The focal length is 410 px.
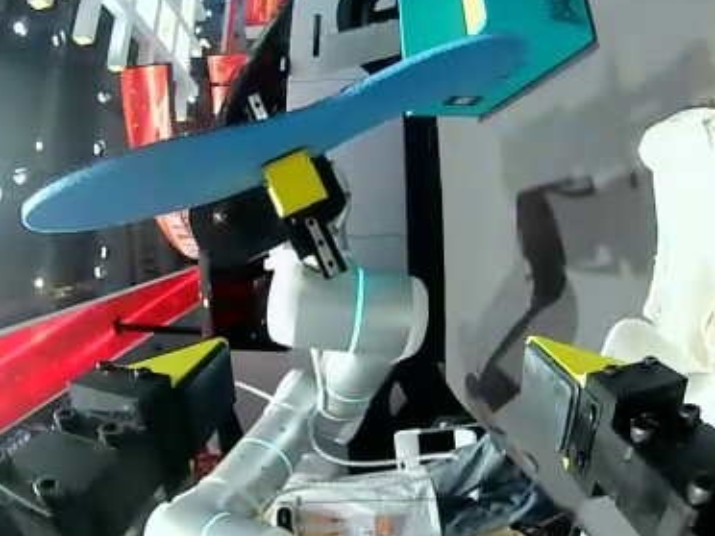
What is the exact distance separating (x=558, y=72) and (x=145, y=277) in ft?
22.57

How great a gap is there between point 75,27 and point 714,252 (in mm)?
6923

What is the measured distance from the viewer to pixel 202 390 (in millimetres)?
94

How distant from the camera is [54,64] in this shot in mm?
4028

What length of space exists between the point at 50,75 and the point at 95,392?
635.7 centimetres

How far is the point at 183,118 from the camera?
5784mm

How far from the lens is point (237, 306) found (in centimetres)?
274.8

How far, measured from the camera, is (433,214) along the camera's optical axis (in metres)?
2.71

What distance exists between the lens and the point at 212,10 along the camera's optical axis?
5.67 m

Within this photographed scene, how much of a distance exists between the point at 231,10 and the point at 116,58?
215.4cm

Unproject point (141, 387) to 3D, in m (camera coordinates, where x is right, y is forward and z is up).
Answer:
(-0.044, 0.074, -0.026)

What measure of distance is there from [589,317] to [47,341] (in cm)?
602.5

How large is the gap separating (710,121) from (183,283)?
6868 millimetres

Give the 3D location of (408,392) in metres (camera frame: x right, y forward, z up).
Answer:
(0.338, 2.711, -0.870)

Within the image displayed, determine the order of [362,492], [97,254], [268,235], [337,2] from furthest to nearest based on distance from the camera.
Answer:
[97,254]
[337,2]
[362,492]
[268,235]

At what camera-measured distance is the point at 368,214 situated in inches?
103.48

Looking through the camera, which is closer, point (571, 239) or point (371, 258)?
point (571, 239)

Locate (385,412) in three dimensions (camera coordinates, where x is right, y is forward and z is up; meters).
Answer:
(0.185, 2.763, -1.028)

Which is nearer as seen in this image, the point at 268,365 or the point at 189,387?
the point at 189,387

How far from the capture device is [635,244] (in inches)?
13.33

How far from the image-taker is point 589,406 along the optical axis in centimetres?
7.1

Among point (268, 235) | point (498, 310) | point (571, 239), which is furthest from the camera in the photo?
point (498, 310)

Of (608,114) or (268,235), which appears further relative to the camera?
(608,114)
